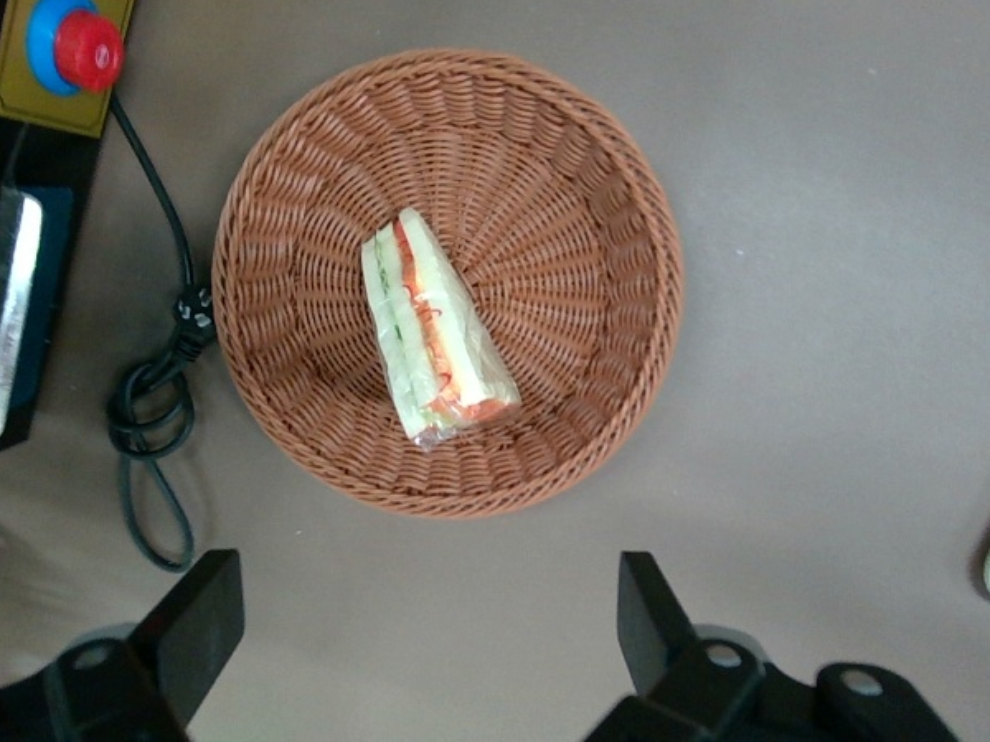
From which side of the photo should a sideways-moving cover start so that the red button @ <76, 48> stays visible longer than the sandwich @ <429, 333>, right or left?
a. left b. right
b.
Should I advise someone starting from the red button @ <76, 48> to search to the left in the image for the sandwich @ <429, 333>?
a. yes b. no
b.
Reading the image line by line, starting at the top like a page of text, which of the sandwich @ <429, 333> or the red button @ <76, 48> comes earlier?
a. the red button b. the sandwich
a.
